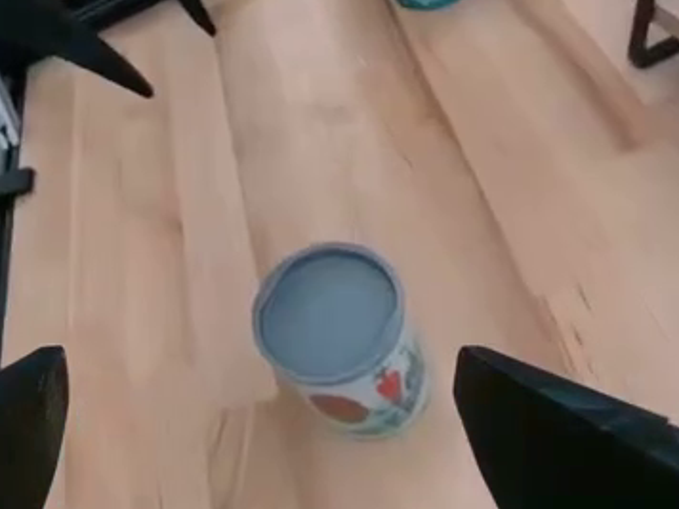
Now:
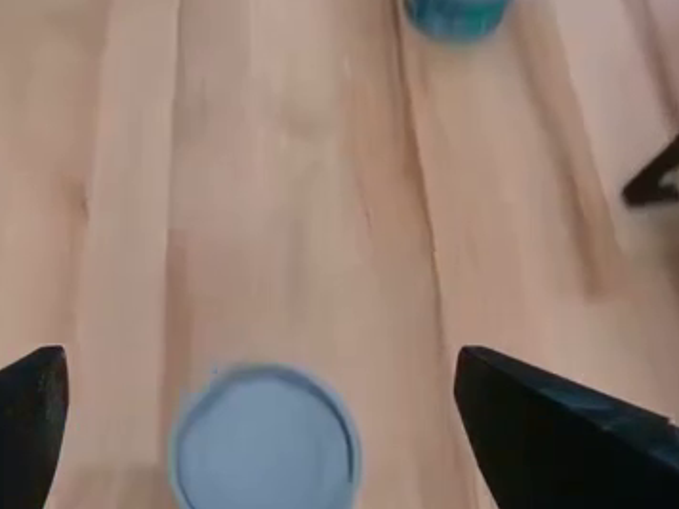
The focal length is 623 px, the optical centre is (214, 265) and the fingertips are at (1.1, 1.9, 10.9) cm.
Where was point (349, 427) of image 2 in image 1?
[394, 281]
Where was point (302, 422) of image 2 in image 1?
[357, 285]
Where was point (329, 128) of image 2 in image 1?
[356, 108]
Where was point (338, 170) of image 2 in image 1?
[372, 134]
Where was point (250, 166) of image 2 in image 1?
[300, 157]
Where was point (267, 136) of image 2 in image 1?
[307, 132]
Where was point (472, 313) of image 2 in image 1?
[515, 195]
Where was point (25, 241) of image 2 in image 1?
[141, 266]
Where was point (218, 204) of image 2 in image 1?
[281, 192]
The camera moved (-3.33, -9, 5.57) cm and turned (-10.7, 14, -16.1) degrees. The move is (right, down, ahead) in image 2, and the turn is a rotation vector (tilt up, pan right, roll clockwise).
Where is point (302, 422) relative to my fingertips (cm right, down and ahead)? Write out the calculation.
In image 1: (357, 285)
Lens distortion: small
With the camera's turn undone = (357, 285) rotated by (10.7, -14, 16.1) degrees = (210, 187)
Shift in y = 187 - 422 = -235 px
Pixels from centre = 187 - 265 = -78 px
Depth = (focal length × move down - pixels from centre × move ahead) / shift = (623 × (-9) - (-78) × 5.57) / (-235) = (-5607 - (-434.46)) / (-235) = -5172.54 / (-235) = 22.0 cm
Right of the camera = (x - centre x) × depth / focal length = (302 - 214) × 22.0 / 623 = 3.1 cm
Down from the camera = (y - centre y) × depth / focal length = (422 - 265) × 22.0 / 623 = 5.5 cm
From the fingertips = (right, down, depth) - fingertips = (3.1, 5.5, 22.0) - (1.1, 1.9, 10.9) = (2.0, 3.6, 11.1) cm
Between the fingers? no
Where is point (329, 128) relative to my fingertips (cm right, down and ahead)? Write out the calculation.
In image 1: (356, 108)
Lens distortion: small
With the camera's turn undone = (356, 108) rotated by (10.7, -14, 16.1) degrees = (262, 12)
Shift in y = 12 - 128 = -116 px
Pixels from centre = 12 - 265 = -253 px
Depth = (focal length × move down - pixels from centre × move ahead) / shift = (623 × (-9) - (-253) × 5.57) / (-116) = (-5607 - (-1409.21)) / (-116) = -4197.79 / (-116) = 36.2 cm
Right of the camera = (x - centre x) × depth / focal length = (329 - 214) × 36.2 / 623 = 6.7 cm
Down from the camera = (y - centre y) × depth / focal length = (128 - 265) × 36.2 / 623 = -8.0 cm
From the fingertips = (right, down, depth) - fingertips = (6.7, -8.0, 36.2) - (1.1, 1.9, 10.9) = (5.6, -9.9, 25.3) cm
Between the fingers? no
